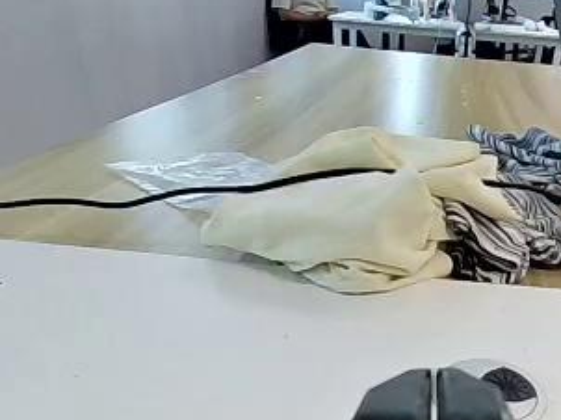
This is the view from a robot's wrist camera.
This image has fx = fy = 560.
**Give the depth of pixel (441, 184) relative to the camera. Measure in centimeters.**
Estimated at 38.2 centimeters.

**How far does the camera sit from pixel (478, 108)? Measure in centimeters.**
Estimated at 91.3 centimeters.

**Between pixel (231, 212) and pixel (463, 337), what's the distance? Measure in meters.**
About 0.184 meters, straight-line.

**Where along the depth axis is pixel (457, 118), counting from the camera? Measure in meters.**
That's 0.847 meters.

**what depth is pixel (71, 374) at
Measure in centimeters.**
It's roughly 28.7 centimeters from the lens.

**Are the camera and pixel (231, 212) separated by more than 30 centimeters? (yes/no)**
Yes

